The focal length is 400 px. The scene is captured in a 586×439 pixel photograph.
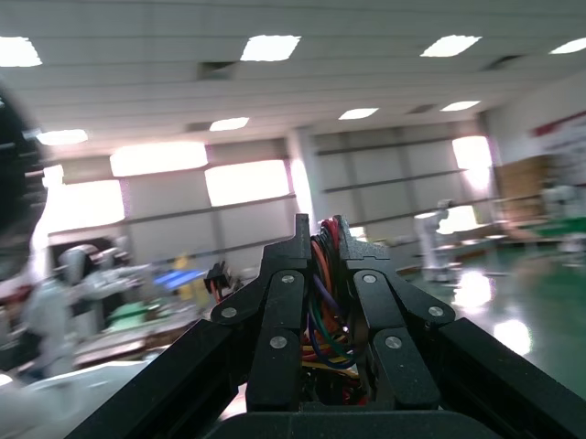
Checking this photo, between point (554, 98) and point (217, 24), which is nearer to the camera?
point (217, 24)

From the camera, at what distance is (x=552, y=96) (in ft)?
22.03

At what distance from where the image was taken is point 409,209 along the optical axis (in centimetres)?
719.5

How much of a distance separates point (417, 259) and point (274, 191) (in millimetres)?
2860

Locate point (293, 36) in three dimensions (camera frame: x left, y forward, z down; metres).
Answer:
(-0.005, 3.690, -1.692)

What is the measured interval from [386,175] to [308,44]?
3734 mm

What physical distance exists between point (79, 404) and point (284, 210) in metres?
6.02

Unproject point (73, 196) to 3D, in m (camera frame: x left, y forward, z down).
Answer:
(3.149, 5.722, -0.333)

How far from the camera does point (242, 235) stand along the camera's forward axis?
6382 millimetres

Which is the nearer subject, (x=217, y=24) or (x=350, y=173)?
(x=217, y=24)

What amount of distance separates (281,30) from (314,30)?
31.8 cm

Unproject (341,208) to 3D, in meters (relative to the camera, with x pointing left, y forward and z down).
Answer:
(-0.830, 6.906, -0.178)

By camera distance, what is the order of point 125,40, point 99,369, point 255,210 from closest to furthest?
point 99,369 < point 125,40 < point 255,210

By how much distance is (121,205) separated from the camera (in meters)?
5.89

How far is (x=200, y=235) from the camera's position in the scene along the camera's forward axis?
6197mm

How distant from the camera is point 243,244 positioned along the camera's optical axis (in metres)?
6.37

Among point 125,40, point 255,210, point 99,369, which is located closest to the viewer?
point 99,369

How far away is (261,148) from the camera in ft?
21.59

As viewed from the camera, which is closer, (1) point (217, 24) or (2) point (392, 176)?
(1) point (217, 24)

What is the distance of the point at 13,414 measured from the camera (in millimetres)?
539

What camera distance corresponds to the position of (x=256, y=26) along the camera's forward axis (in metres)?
3.42

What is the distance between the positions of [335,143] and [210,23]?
3.96 m

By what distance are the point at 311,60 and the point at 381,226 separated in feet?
11.93
